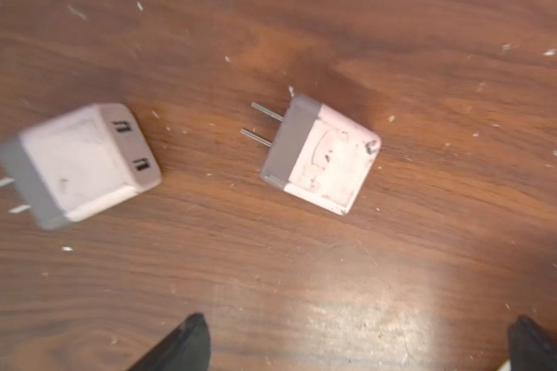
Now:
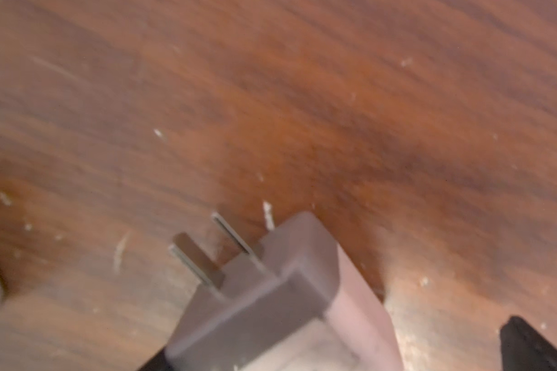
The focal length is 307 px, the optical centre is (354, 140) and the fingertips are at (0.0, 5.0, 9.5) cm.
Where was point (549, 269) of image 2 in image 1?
[466, 94]
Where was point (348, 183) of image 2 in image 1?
[332, 65]
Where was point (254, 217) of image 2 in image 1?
[285, 97]
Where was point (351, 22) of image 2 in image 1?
out of view
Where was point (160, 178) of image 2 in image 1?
[231, 85]
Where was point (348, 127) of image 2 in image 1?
[325, 32]
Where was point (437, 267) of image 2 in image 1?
[397, 107]
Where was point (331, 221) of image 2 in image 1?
[326, 90]
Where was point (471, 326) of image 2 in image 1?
[428, 141]
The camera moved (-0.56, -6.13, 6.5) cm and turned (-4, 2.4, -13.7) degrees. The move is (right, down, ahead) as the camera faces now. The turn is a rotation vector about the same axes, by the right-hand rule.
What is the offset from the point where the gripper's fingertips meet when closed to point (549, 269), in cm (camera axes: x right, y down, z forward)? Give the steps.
Match in image 1: (466, 94)
Lens distortion: small
With the camera's turn undone = (466, 94) rotated by (4, -2.4, 13.7) degrees = (463, 99)
Parallax in y = 99 − 269 = -170 px
Pixels from centre = 99 − 140 = -41 px
Depth = (focal length × move down − pixels from centre × move ahead) ÷ parallax = (307 × (-6.13) − (-41) × 6.5) ÷ (-170) = (-1881.91 − (-266.5)) ÷ (-170) = -1615.41 ÷ (-170) = 9.5 cm
Right of the camera ≈ 6.0 cm
Down from the camera ≈ 3.7 cm
From the fingertips = (right, down, depth) − fingertips = (6.0, 3.7, 9.5) − (0.0, 5.0, 9.5) = (6.0, -1.3, 0.0) cm
Between the fingers? no
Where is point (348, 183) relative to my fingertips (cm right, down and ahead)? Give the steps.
Match in image 1: (332, 65)
Lens distortion: small, but non-square pixels can throw off triangulation
Depth by eye ≈ 8.9 cm
Right of the camera = (x − centre x) × depth ÷ focal length = (348 − 354) × 8.9 ÷ 307 = -0.2 cm
Down from the camera = (y − centre y) × depth ÷ focal length = (183 − 140) × 8.9 ÷ 307 = 1.2 cm
From the fingertips = (right, down, depth) − fingertips = (-0.2, 1.2, 8.9) − (0.0, 5.0, 9.5) = (-0.2, -3.8, -0.6) cm
Between the fingers? no
